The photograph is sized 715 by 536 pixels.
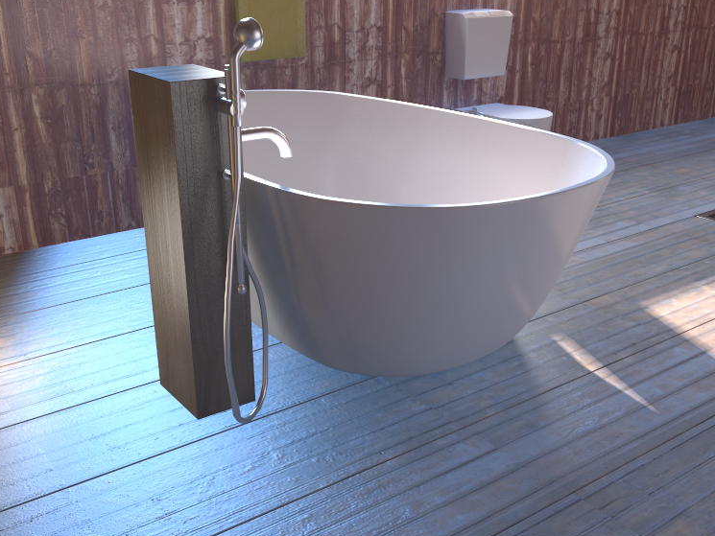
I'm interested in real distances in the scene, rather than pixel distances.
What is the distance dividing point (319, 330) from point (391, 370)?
255 mm

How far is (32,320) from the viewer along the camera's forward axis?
10.1ft

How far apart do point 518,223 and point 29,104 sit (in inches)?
92.6

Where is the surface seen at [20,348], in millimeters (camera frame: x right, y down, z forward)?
(-1137, 273, 2871)

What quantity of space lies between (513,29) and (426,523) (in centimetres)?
384

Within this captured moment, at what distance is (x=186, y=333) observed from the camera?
2.36 metres

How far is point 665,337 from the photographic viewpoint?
2950mm

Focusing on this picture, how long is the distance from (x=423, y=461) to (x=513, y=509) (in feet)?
0.95

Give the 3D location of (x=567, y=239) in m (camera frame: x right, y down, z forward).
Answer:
(0.61, -0.08, 2.49)

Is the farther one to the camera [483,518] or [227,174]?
[227,174]

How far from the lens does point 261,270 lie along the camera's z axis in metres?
2.61

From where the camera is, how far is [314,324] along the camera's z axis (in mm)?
2542

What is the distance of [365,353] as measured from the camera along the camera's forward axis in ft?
8.29

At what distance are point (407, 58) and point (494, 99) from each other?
0.75m

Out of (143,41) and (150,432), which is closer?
(150,432)

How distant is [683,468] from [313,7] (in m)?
2.99

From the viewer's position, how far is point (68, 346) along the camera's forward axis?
9.47 ft

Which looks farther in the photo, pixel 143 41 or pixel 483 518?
pixel 143 41

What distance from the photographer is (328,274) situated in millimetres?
2366

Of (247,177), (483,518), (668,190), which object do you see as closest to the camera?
(483,518)

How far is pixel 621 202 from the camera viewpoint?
14.8 ft

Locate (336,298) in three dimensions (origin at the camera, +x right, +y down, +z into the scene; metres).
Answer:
(-0.06, 0.09, 2.41)

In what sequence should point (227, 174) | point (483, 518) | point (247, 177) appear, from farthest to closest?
point (247, 177) → point (227, 174) → point (483, 518)
